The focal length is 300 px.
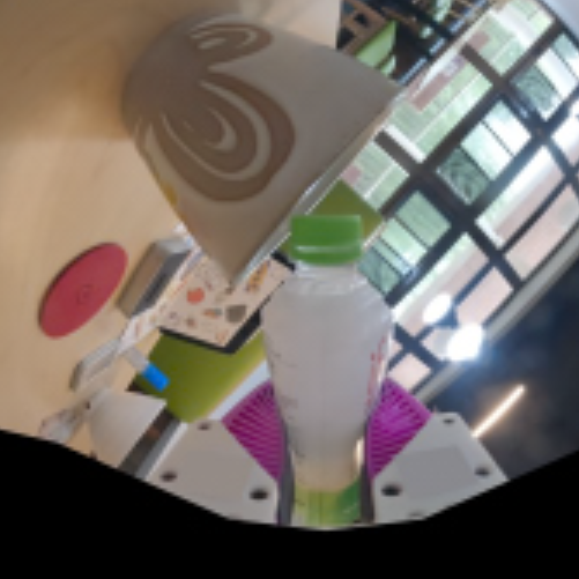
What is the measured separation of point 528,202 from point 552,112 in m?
1.118

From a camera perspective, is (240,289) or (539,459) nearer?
(240,289)

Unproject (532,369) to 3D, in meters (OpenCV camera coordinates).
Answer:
(2.412, 0.914, 2.272)

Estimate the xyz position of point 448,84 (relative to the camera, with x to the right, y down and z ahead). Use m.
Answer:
(1.536, -2.003, 2.179)

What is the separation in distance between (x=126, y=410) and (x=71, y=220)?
0.486 meters

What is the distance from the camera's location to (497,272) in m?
2.666

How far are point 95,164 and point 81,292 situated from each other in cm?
14.6

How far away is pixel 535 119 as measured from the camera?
194.6 centimetres

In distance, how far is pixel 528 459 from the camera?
6.072 ft

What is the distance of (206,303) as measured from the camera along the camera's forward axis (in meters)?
0.572

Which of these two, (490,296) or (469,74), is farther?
(490,296)

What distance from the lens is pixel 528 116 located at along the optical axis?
77.36 inches

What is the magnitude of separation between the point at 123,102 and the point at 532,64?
372.7 cm

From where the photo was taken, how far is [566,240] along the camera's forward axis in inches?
88.89

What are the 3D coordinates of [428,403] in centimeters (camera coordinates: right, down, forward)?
(145.9, 129.4, 290.2)

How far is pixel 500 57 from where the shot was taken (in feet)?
5.943

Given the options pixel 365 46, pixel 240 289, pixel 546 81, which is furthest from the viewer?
pixel 546 81

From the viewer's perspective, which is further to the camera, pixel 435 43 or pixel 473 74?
pixel 473 74

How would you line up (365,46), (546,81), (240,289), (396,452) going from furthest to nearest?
(546,81), (365,46), (240,289), (396,452)

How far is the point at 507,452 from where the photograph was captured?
207.0 cm

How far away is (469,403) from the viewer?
2.637 metres

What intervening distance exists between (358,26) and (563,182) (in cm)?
271.4

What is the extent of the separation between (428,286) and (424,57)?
2.240m
